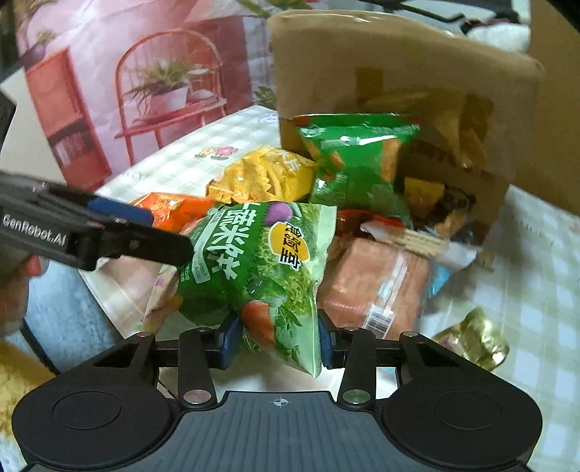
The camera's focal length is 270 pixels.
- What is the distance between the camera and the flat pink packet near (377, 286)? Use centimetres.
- Roughly 21.5 centimetres.
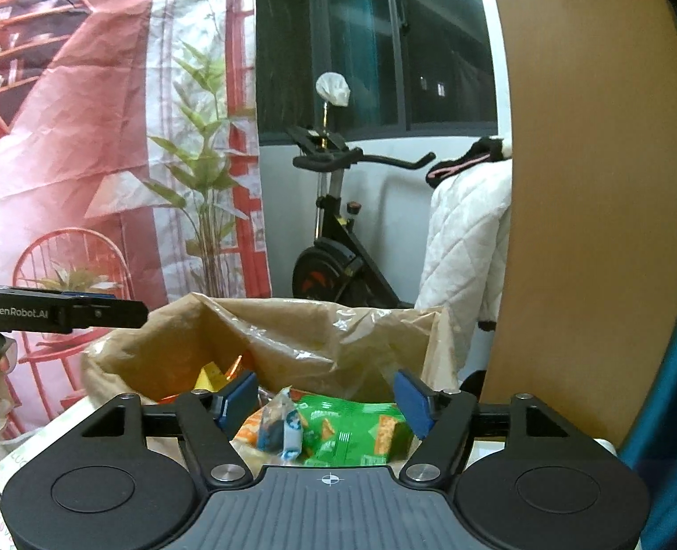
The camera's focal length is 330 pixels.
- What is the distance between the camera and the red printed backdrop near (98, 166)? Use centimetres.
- Roughly 79.2 centimetres.
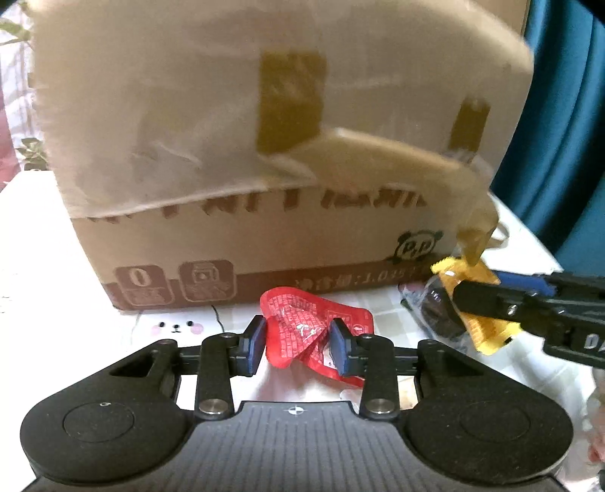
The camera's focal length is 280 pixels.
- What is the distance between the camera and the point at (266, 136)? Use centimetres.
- Roughly 12.5 centimetres.
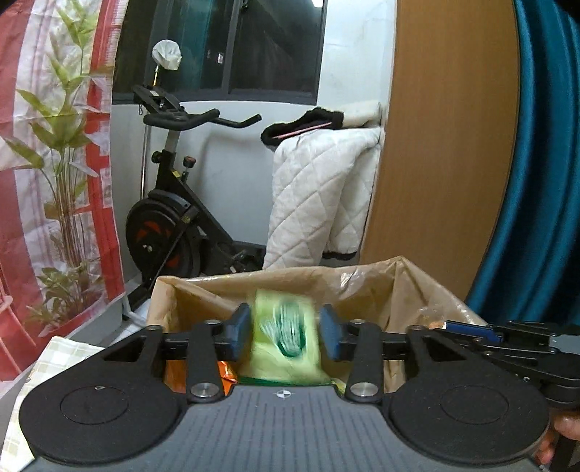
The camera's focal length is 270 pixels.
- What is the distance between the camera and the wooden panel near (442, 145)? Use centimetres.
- Roughly 52.5 centimetres.
